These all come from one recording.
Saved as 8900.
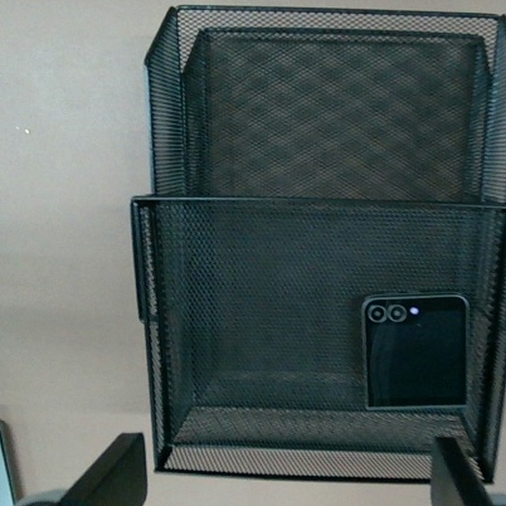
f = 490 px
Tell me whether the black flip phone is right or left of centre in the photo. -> right
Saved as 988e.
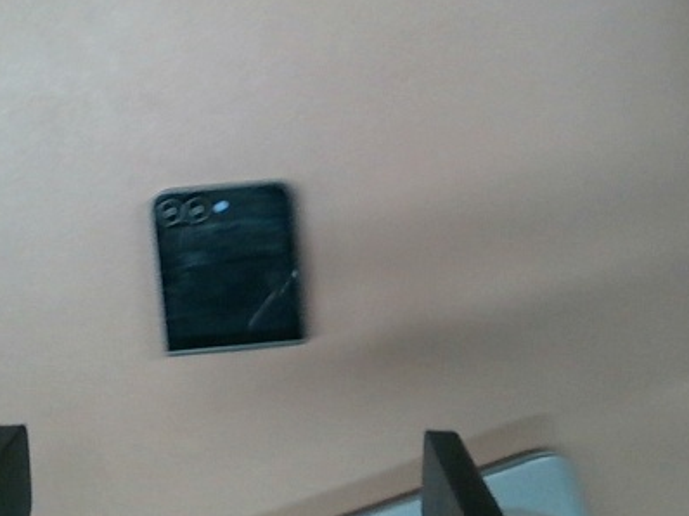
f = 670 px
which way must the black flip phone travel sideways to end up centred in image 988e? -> right
